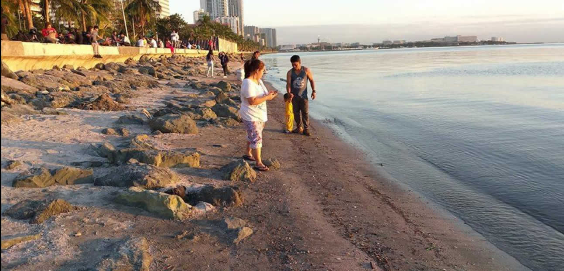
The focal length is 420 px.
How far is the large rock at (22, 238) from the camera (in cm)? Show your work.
Endpoints: (1, 247), (39, 234)
True size ~ 32.7 cm
Size in the image = sqrt((39 - 1)**2 + (247 - 234)**2) = 40 px
Distance = focal length * true size / size in the image = 420 * 32.7 / 40 = 343.4 cm
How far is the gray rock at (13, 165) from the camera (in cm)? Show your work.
Endpoints: (4, 165), (21, 164)
True size ~ 21.1 cm
Size in the image = sqrt((21 - 4)**2 + (165 - 164)**2) = 17 px
Distance = focal length * true size / size in the image = 420 * 21.1 / 17 = 521.3 cm
